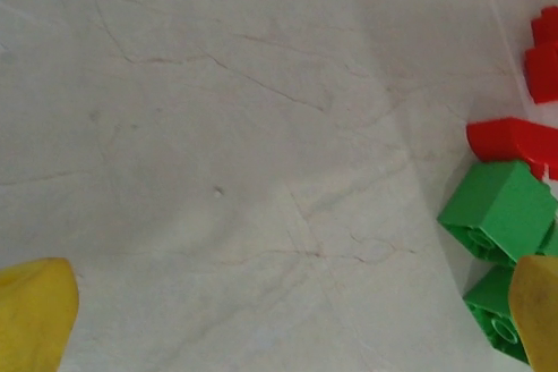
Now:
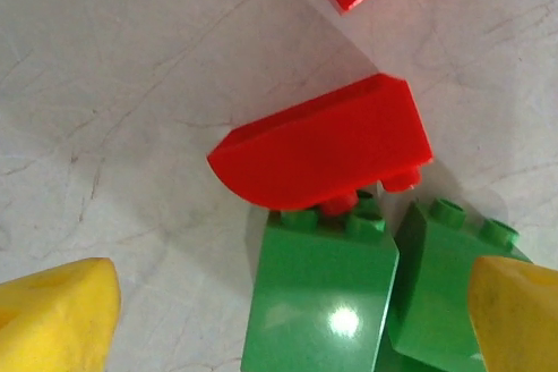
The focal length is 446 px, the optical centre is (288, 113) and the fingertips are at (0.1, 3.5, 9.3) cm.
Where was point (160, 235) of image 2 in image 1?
[408, 154]
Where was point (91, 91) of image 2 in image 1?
[416, 64]
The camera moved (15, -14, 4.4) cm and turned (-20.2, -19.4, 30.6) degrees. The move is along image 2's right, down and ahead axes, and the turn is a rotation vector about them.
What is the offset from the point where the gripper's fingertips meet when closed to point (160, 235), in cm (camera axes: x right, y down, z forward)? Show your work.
Match in image 1: (408, 154)
Lens distortion: small
Without the rotation = (408, 154) rotated by (20.2, 19.4, -30.6) degrees = (560, -139)
Disparity in x = 560 − 160 = 400 px
Pixels from centre = 560 − 288 = 272 px
Depth = (focal length × move right − pixels from centre × move ahead) / disparity = (446 × 15 − 272 × 4.4) / 400 = (6690 − 1196.8) / 400 = 5493.2 / 400 = 13.7 cm
Right of the camera = (x − centre x) × depth / focal length = (160 − 288) × 13.7 / 446 = -3.9 cm
Down from the camera = (y − centre y) × depth / focal length = (235 − 113) × 13.7 / 446 = 3.7 cm
Offset = (right, down, depth) − fingertips = (-3.9, 3.7, 13.7) − (0.1, 3.5, 9.3) = (-4.0, 0.2, 4.4) cm
Between the fingers? no
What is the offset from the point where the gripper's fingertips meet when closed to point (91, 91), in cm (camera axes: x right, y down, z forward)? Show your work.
Match in image 1: (416, 64)
Lens distortion: small
Without the rotation = (416, 64) rotated by (20.2, 19.4, -30.6) degrees = (523, -259)
Disparity in x = 523 − 91 = 432 px
Pixels from centre = 523 − 288 = 235 px
Depth = (focal length × move right − pixels from centre × move ahead) / disparity = (446 × 15 − 235 × 4.4) / 432 = (6690 − 1034) / 432 = 5656 / 432 = 13.1 cm
Right of the camera = (x − centre x) × depth / focal length = (91 − 288) × 13.1 / 446 = -5.8 cm
Down from the camera = (y − centre y) × depth / focal length = (91 − 113) × 13.1 / 446 = -0.6 cm
Offset = (right, down, depth) − fingertips = (-5.8, -0.6, 13.1) − (0.1, 3.5, 9.3) = (-5.9, -4.1, 3.8) cm
Between the fingers? no
